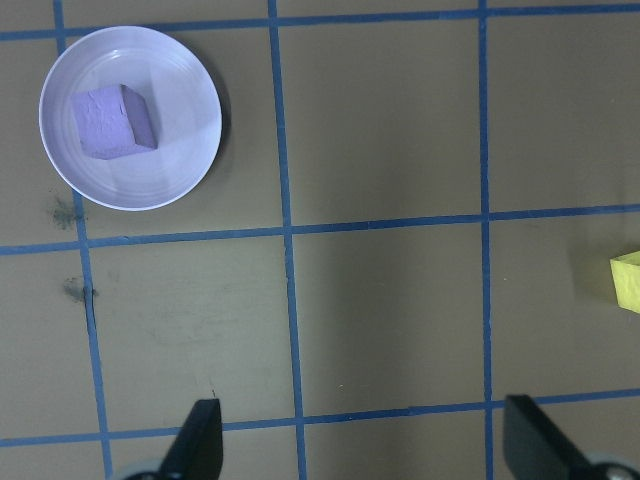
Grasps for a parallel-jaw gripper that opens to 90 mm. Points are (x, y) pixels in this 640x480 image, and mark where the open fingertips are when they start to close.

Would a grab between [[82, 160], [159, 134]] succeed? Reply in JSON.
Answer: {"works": true}

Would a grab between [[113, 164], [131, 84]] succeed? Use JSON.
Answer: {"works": true}

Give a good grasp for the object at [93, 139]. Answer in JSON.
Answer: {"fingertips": [[110, 82], [124, 164]]}

